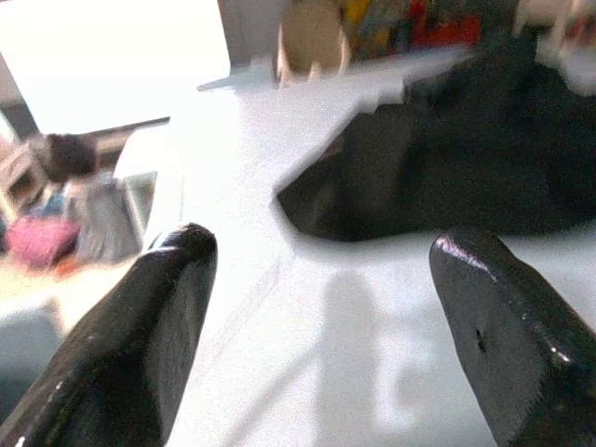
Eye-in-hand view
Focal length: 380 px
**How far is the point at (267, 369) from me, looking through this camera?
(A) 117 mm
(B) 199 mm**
(B) 199 mm

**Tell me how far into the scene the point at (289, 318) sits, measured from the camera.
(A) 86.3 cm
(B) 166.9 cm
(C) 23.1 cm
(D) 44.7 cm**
(C) 23.1 cm

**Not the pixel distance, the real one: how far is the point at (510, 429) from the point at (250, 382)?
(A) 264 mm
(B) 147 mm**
(B) 147 mm

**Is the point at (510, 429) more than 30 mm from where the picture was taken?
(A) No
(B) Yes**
(B) Yes

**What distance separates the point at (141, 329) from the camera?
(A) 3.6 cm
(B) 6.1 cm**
(B) 6.1 cm

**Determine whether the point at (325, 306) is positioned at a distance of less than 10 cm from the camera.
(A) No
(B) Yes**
(A) No

